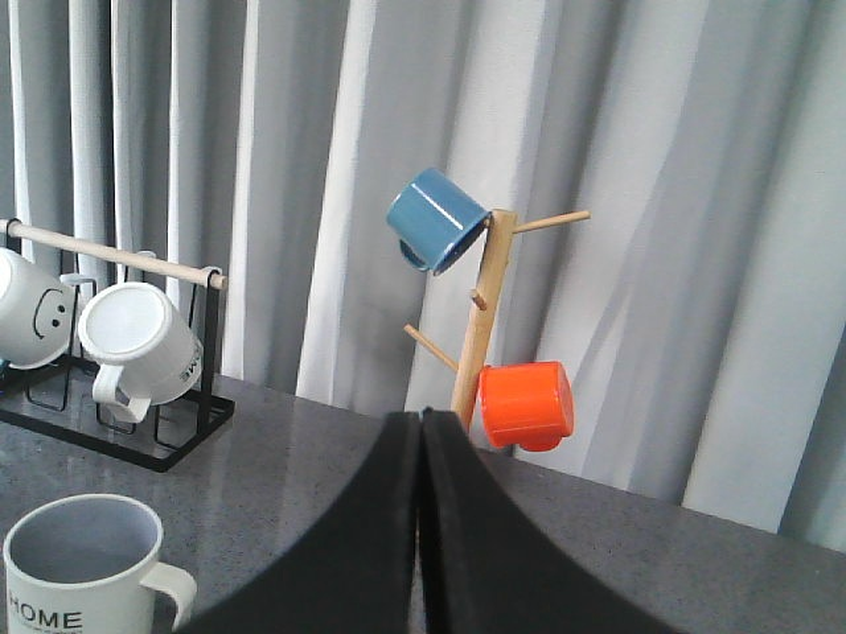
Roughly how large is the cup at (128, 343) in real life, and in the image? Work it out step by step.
Physical size ≈ 11.3 cm
Edge pixels: (97, 296), (167, 401)
Size in pixels = √((167 - 97)² + (401 - 296)²) = 126 px
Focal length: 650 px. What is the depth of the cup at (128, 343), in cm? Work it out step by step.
Depth = focal length · physical size / size in pixels = 650 · 11.3 / 126 = 58.3 cm
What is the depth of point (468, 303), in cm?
70.0
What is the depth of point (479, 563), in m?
0.067
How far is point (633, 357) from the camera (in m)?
0.660
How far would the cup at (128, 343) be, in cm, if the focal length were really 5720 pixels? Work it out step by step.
Depth = focal length · physical size / size in pixels = 5720 · 11.3 / 126 = 513.0 cm
